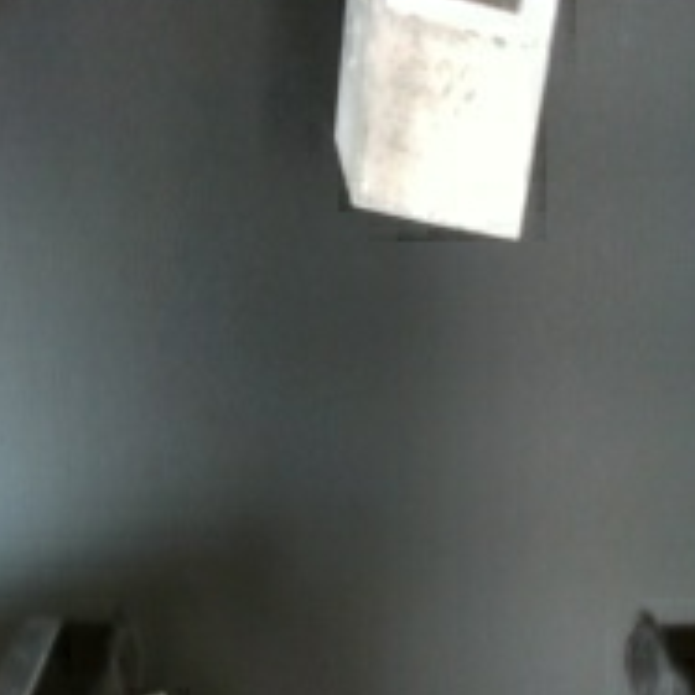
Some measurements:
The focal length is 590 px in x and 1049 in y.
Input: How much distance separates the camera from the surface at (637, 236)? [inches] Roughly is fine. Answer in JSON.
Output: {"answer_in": 6}
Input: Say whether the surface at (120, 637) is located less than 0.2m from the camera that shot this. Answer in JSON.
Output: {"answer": true}
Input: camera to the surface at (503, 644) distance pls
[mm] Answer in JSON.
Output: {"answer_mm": 163}
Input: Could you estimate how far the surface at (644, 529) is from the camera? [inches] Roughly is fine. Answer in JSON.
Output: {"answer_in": 6}
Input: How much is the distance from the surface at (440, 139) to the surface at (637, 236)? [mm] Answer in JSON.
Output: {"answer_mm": 68}
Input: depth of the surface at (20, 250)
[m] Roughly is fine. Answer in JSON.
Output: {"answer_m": 0.12}
